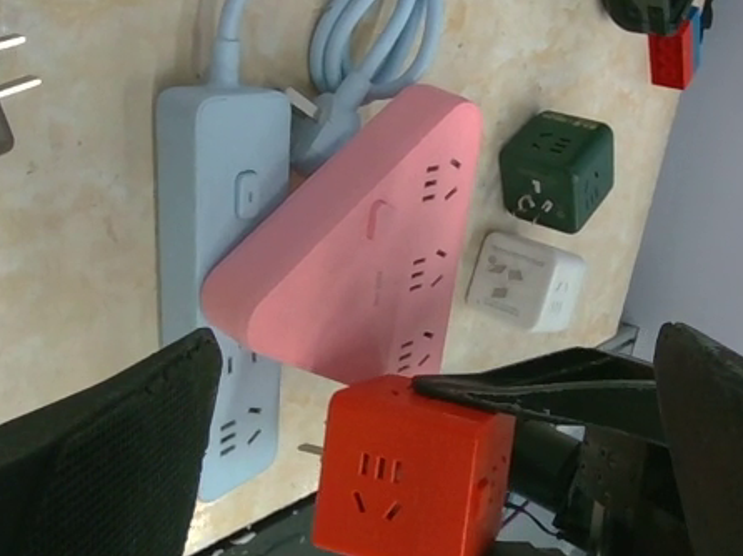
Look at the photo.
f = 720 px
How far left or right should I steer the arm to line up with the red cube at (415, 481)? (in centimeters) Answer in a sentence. I'd say 0.9 cm left.
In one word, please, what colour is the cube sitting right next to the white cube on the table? Green
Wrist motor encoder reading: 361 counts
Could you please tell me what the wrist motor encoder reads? 361 counts
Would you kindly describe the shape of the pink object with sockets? It is roughly triangular with rounded corners.
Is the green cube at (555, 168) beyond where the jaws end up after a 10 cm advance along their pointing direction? yep
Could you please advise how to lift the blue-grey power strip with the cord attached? Grip its body, not the cord.
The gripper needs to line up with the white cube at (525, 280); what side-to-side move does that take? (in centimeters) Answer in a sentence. My estimate is 5.4 cm right.
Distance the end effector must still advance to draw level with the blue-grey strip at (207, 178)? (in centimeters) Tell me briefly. 10.1 cm more.
